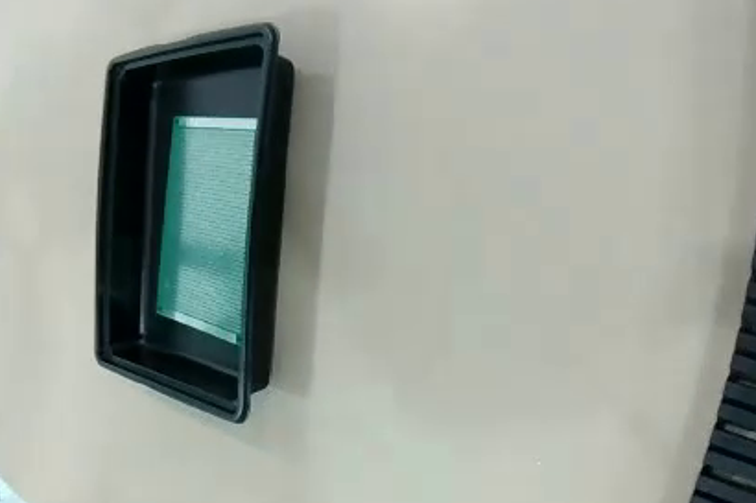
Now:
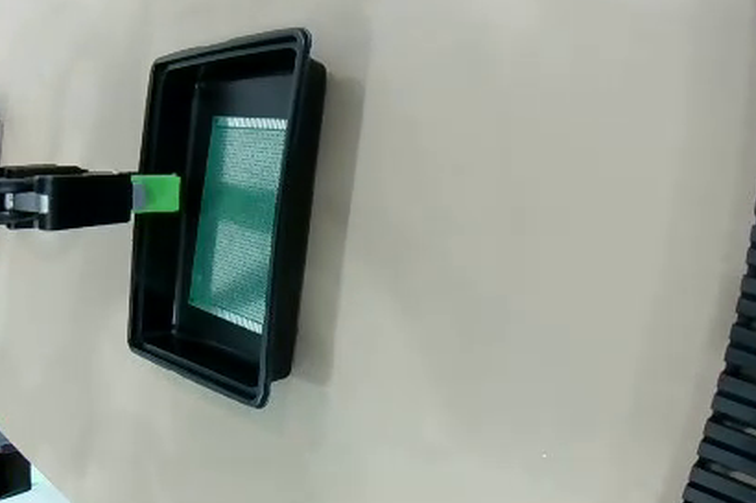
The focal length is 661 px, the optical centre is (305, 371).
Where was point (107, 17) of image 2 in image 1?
[58, 16]
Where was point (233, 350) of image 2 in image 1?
[206, 362]
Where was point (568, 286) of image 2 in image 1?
[560, 290]
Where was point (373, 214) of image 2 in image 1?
[349, 217]
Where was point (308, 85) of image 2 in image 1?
[277, 83]
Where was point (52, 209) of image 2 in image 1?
moved
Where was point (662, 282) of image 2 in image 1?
[658, 285]
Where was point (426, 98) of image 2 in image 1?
[402, 95]
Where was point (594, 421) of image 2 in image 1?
[590, 426]
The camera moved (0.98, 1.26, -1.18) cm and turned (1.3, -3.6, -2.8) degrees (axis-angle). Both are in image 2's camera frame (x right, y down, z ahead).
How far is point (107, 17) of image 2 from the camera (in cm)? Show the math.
Same point in image 1: (58, 16)
Lens distortion: too large to triangulate
Depth by eye ≈ 48.1 cm
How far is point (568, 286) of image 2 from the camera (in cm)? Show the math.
Same point in image 1: (560, 290)
Lens distortion: too large to triangulate
Depth by eye ≈ 24.2 cm
